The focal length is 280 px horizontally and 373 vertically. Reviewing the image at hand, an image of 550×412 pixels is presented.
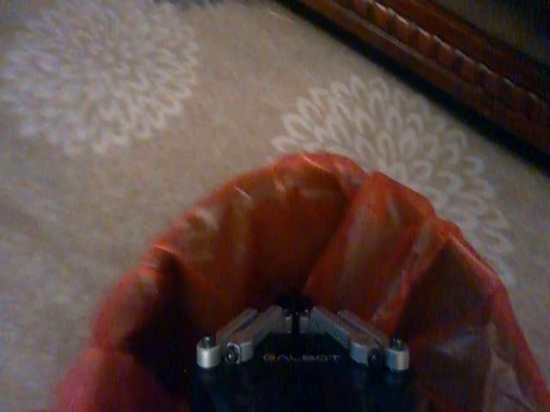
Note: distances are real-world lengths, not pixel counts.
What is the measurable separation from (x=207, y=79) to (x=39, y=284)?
36.3 cm

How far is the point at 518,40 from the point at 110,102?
66.8cm

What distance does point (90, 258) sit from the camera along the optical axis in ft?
1.267

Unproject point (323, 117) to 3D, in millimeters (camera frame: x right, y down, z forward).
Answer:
(86, -134, 548)

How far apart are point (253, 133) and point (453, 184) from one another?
1.263 ft

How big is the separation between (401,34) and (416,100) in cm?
15.1

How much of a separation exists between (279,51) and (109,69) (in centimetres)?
33.3

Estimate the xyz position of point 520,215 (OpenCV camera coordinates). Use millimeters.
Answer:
(454, 11, 525)

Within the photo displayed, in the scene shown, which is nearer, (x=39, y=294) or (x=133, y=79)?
(x=39, y=294)

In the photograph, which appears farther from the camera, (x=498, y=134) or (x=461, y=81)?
(x=498, y=134)

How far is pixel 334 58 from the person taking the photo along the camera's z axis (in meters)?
0.618

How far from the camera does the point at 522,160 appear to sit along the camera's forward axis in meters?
0.579

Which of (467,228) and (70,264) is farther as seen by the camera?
(467,228)

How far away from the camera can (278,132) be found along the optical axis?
0.518 meters

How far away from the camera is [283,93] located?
0.556 meters

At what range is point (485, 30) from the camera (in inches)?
17.33

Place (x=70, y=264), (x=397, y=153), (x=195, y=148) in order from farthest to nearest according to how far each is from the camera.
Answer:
(x=397, y=153) > (x=195, y=148) > (x=70, y=264)

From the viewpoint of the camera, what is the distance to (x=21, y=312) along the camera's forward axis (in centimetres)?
35.0

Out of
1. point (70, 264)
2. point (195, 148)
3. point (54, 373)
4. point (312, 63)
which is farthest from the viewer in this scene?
point (312, 63)

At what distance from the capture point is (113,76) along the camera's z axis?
0.511 meters

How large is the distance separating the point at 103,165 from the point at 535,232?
761 mm

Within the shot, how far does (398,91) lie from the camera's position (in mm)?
608

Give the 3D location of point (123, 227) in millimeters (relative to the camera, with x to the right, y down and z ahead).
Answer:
(-230, 21, 410)
